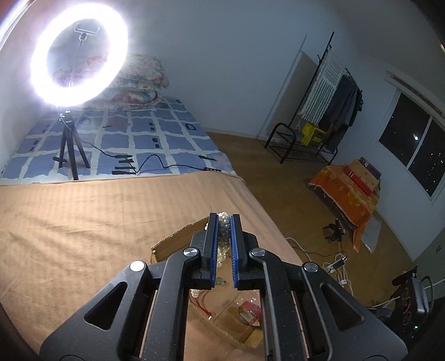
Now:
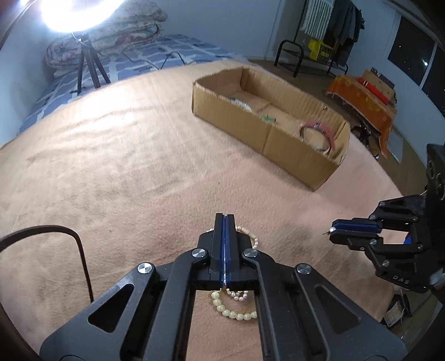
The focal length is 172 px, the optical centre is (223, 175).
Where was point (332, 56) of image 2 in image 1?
[324, 140]
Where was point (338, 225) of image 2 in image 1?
moved
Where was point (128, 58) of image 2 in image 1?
[117, 129]
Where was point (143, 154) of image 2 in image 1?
hidden
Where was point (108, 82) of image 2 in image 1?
[88, 167]
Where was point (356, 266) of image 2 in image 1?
out of view
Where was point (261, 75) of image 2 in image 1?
hidden
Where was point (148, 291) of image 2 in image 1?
on the gripper
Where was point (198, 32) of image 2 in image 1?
[199, 100]
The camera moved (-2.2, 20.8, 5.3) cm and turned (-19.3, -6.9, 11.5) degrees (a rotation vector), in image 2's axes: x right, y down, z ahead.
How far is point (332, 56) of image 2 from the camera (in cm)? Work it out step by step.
In image 1: (324, 140)
Lens distortion: too large to triangulate
Estimated depth ~ 158.6 cm
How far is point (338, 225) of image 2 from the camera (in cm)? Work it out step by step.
In image 1: it moved, so can't triangulate
Estimated depth ~ 14.8 cm
